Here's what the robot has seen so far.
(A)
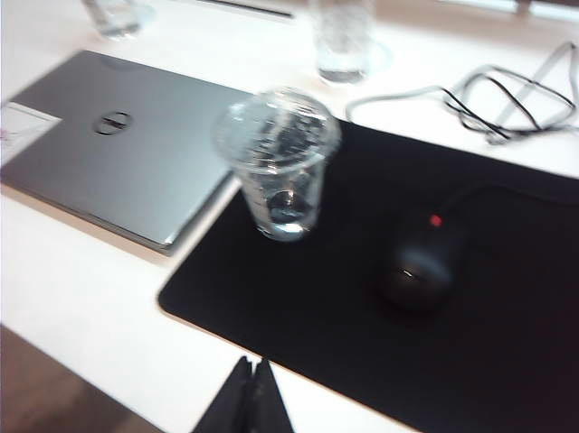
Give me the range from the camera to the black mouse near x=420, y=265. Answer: 32.3 centimetres.
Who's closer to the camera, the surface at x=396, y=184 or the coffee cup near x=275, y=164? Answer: The coffee cup near x=275, y=164.
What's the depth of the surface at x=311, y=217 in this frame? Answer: 36.9 centimetres.
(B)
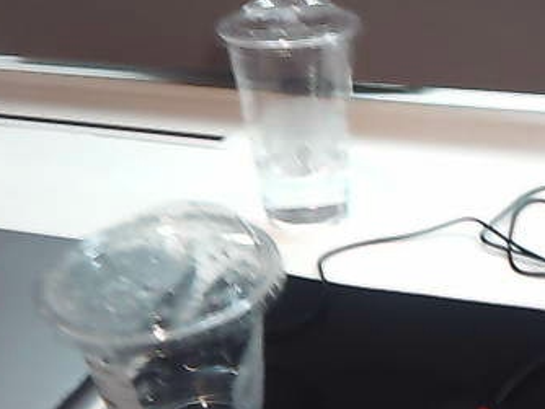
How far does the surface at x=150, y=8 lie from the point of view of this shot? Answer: 84.5 centimetres.
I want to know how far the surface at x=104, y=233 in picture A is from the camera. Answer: 40.1 centimetres.
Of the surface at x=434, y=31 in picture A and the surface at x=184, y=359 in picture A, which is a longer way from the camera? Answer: The surface at x=434, y=31 in picture A.
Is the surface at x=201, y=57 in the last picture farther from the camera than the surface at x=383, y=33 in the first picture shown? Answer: Yes.
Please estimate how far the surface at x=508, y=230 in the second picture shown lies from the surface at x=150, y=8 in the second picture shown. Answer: 49.4 centimetres.
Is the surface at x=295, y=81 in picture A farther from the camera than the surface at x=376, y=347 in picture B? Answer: Yes.
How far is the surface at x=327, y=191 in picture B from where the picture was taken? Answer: 54.3 centimetres.
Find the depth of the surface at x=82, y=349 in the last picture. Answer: 28.5 centimetres.
